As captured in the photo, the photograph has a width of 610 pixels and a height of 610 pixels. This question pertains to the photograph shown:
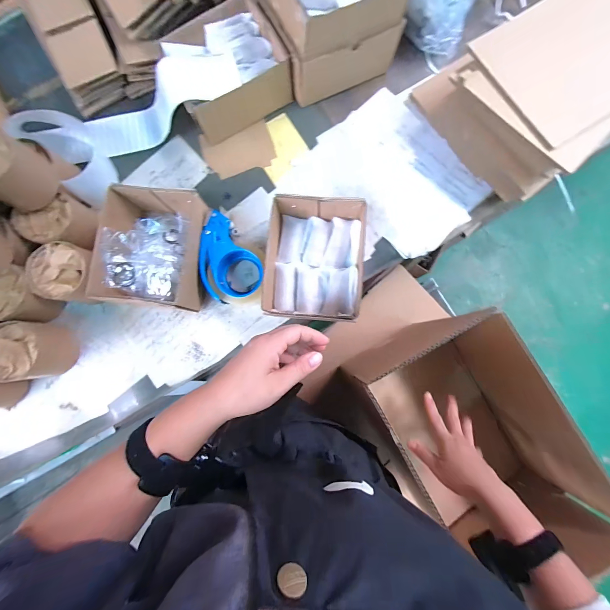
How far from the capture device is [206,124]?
1.668 ft

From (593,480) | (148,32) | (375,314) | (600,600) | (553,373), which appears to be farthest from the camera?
(553,373)

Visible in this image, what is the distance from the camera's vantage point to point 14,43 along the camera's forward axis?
592 mm

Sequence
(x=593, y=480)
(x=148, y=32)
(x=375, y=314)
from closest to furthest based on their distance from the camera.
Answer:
(x=593, y=480) < (x=148, y=32) < (x=375, y=314)

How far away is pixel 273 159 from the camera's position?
555 mm

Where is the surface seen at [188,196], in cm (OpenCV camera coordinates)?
(-18.4, -17.2, 46.0)

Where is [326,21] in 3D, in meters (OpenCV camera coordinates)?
(0.032, -0.421, 0.433)

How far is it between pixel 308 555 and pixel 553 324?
1456 millimetres

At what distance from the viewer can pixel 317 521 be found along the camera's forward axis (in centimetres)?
18.7

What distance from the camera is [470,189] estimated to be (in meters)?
0.530

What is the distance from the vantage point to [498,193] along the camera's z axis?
51.4cm

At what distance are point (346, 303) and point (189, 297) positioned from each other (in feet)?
0.830

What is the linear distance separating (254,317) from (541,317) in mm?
1252

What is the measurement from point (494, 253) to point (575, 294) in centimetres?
35.2

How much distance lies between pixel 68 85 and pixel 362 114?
0.543m

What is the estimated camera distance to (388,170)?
0.544m

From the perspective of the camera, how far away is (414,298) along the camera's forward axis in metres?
0.738

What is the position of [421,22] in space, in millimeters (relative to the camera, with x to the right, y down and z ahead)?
(212, -518, 534)

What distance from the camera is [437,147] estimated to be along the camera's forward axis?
0.552 m

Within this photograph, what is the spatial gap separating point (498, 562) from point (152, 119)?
2.935ft

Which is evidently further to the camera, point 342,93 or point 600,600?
point 342,93

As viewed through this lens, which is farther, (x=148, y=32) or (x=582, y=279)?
(x=582, y=279)

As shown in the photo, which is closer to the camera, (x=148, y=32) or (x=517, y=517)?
(x=517, y=517)
